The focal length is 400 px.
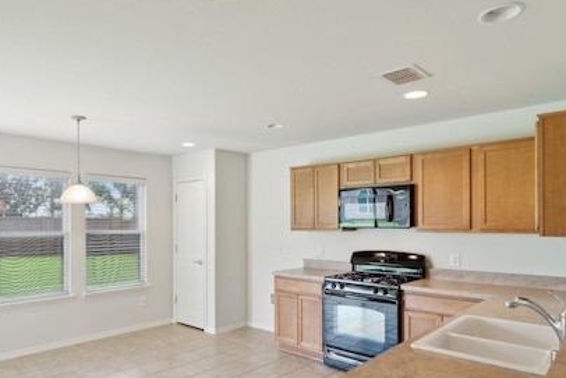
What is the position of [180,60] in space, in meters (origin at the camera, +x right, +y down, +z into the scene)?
(-0.64, -0.78, 2.50)

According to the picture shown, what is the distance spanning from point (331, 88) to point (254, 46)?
94cm

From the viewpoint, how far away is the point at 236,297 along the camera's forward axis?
5583mm

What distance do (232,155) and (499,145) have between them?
323 cm

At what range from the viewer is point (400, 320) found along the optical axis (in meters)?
3.76

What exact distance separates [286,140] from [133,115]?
198 cm

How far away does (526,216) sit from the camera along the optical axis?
3.56 meters

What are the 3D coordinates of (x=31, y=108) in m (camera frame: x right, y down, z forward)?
(-2.18, -0.70, 3.33)

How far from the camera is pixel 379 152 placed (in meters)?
4.75

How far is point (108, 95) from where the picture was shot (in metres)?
3.09

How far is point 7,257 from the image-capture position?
4174 millimetres

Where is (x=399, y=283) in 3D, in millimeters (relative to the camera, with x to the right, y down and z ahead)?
(1083, 911, 3930)

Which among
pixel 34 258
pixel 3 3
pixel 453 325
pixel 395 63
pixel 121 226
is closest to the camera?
pixel 3 3

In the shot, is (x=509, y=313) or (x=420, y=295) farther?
(x=420, y=295)

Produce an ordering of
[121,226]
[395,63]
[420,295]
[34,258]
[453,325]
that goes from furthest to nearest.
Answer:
[121,226] → [34,258] → [420,295] → [395,63] → [453,325]

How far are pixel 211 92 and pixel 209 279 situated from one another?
3015 millimetres

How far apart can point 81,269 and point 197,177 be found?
1.95 metres

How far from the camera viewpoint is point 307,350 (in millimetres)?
4431

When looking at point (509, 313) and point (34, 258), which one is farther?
point (34, 258)

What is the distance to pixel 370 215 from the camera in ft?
14.5

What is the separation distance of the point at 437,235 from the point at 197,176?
3.13 metres

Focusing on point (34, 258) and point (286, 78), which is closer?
point (286, 78)

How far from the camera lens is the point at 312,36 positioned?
7.50 ft
